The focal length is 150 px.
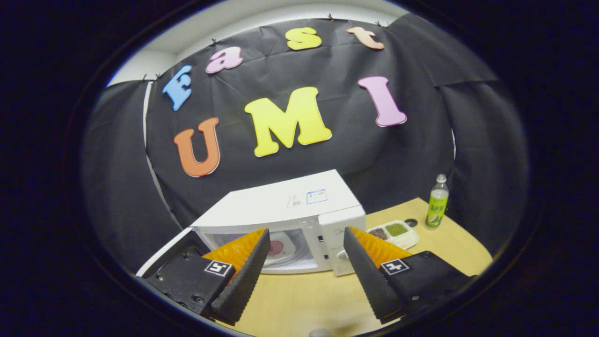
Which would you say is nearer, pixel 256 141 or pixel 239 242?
pixel 239 242

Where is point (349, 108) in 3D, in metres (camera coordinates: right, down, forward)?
(0.214, -0.321, 0.587)

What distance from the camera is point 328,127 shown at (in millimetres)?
620

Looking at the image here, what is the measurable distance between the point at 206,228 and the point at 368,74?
0.928 meters

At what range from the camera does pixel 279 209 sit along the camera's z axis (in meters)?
0.313

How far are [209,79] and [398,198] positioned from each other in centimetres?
123.4

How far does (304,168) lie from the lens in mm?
663

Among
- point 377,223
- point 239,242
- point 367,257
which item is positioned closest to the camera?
point 367,257

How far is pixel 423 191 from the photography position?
0.639 metres

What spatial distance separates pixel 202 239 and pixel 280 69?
32.53 inches

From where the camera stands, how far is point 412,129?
56.6 cm

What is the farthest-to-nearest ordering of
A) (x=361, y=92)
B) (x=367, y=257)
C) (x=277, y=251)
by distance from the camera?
(x=361, y=92)
(x=277, y=251)
(x=367, y=257)

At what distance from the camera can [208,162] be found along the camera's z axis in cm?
63.1

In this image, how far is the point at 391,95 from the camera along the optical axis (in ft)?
1.751

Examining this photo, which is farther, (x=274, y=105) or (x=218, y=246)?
(x=274, y=105)

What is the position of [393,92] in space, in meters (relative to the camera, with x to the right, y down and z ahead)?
(0.450, -0.441, 0.528)

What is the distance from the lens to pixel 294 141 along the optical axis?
2.112ft

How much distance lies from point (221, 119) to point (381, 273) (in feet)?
2.468

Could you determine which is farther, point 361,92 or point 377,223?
point 361,92

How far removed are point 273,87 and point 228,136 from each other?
335 mm

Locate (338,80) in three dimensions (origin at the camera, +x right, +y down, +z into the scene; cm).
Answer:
(17.3, -48.5, 56.1)

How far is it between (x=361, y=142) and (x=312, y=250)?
52.2cm

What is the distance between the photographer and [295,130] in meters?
0.633
